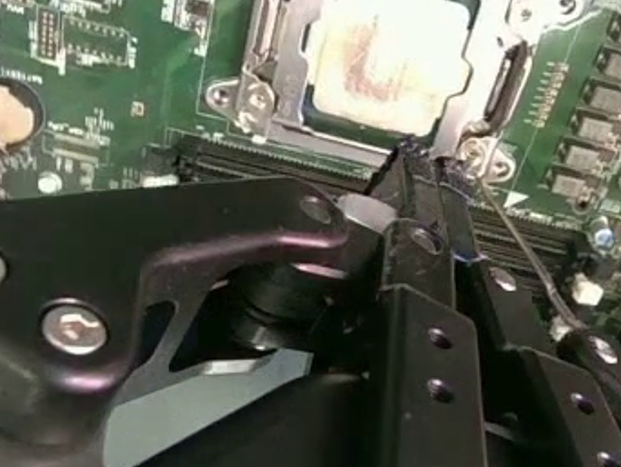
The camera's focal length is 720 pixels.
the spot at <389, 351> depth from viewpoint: 0.085m
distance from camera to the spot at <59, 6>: 0.221m
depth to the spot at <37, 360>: 0.066m
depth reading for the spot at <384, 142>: 0.231m
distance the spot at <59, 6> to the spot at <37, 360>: 0.181m
